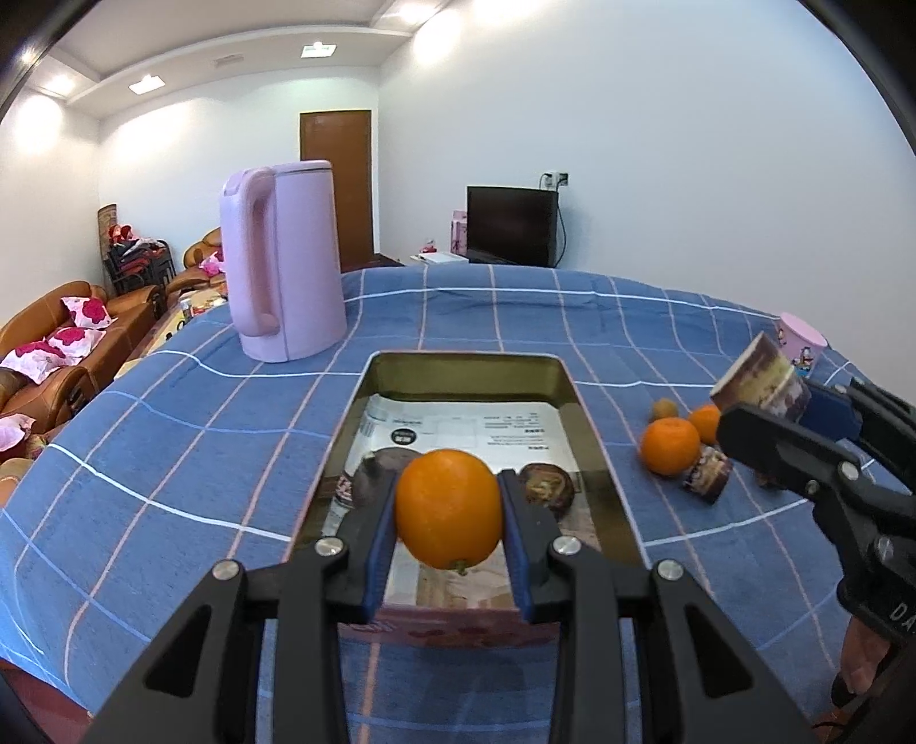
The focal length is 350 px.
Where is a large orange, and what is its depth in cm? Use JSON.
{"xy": [446, 497], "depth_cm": 9.3}
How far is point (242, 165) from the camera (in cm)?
277.9
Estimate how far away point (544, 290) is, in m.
0.436
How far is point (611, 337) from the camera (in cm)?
41.0
